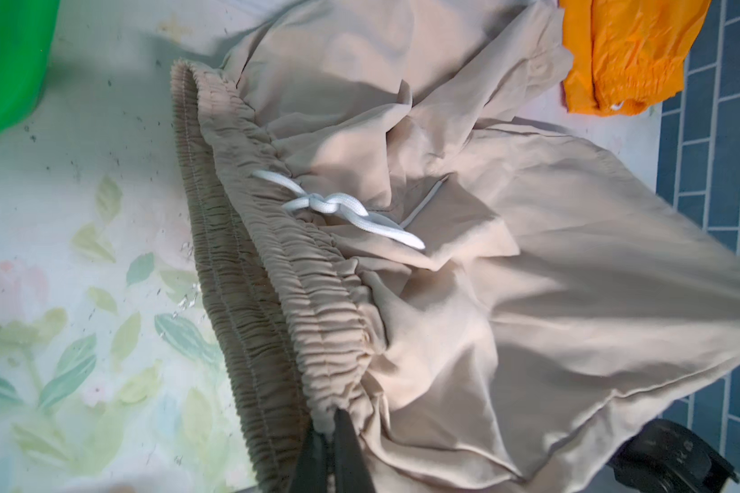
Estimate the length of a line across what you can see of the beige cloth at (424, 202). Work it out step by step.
Real size ≈ 43.7 cm
Edge pixels: (282, 16), (614, 450)
Apparent size = √((614 − 282)² + (450 − 16)²) = 546 px
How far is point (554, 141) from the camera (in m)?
0.393
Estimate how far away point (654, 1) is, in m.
0.440
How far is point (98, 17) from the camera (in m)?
0.217
